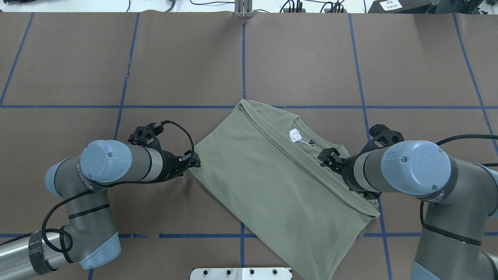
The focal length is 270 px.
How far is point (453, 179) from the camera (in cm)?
38.7
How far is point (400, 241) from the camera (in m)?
0.76
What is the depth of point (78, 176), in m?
0.52
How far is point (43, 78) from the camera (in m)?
0.93
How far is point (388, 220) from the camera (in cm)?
77.7
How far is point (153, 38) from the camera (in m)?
0.99
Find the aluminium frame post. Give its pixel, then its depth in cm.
(243, 8), 99.1 cm
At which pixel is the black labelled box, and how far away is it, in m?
(386, 6), 1.100 m
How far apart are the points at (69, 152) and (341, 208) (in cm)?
83.0
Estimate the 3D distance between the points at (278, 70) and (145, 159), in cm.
57.6
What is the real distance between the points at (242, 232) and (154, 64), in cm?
63.5
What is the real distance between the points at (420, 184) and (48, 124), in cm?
101.3
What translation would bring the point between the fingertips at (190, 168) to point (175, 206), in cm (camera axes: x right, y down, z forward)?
-4.0, 10.9, -0.6
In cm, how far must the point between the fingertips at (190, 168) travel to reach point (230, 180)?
12.4
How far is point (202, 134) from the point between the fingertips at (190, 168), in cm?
12.6
